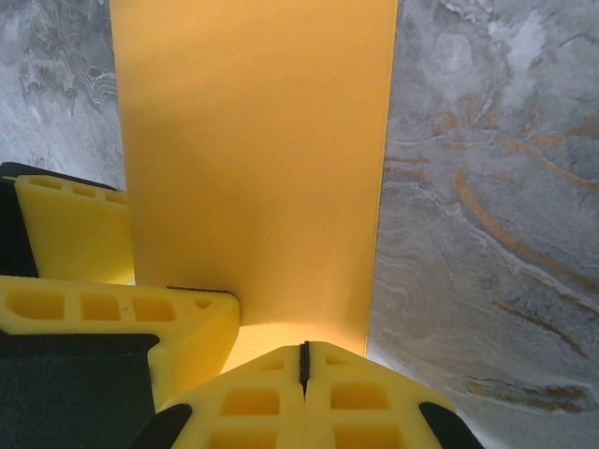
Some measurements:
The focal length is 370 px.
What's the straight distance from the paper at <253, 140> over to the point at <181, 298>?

48 mm

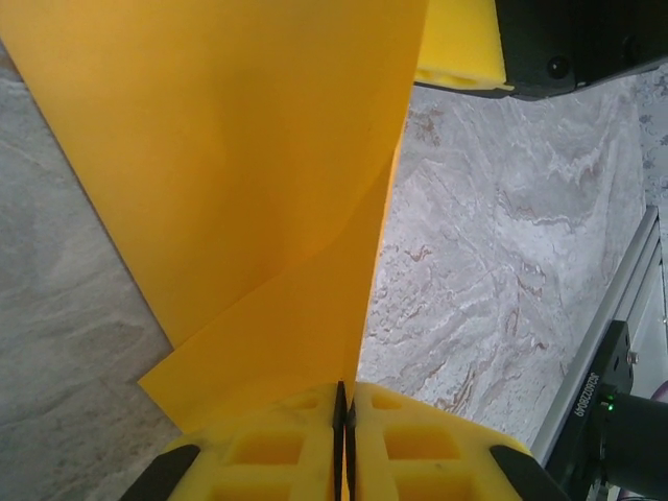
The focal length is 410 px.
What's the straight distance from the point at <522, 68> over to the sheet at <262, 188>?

74 mm

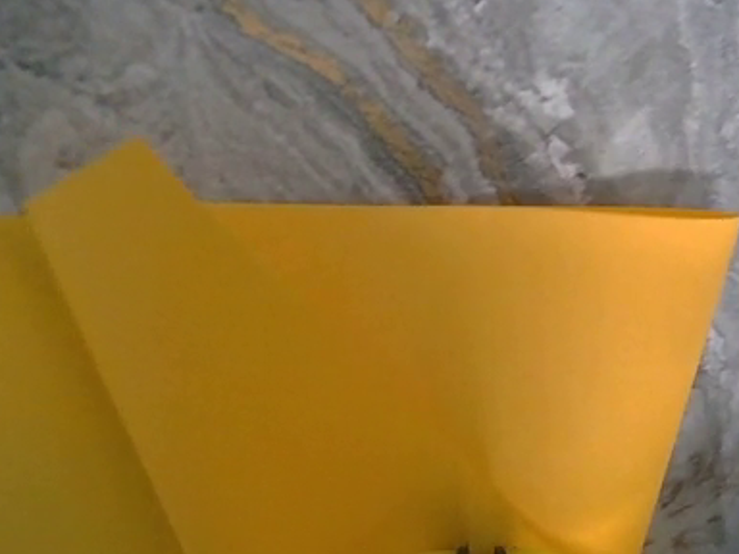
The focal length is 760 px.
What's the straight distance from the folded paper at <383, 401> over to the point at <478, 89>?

32 mm

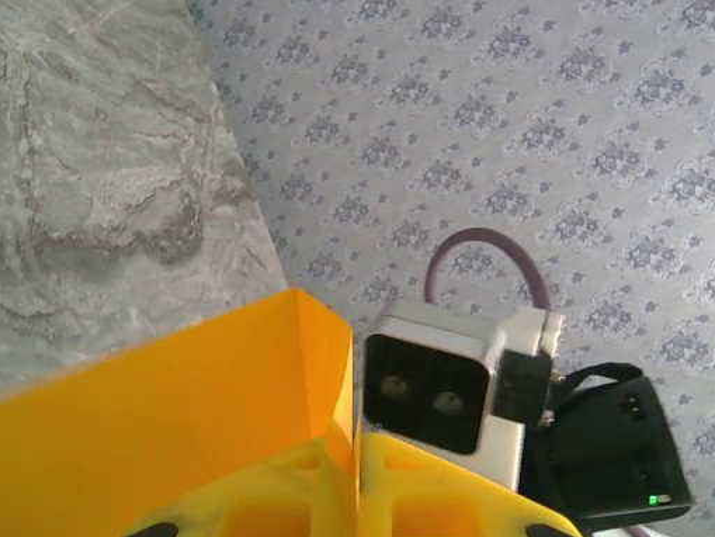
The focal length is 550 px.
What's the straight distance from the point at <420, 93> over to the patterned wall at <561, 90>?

166 mm

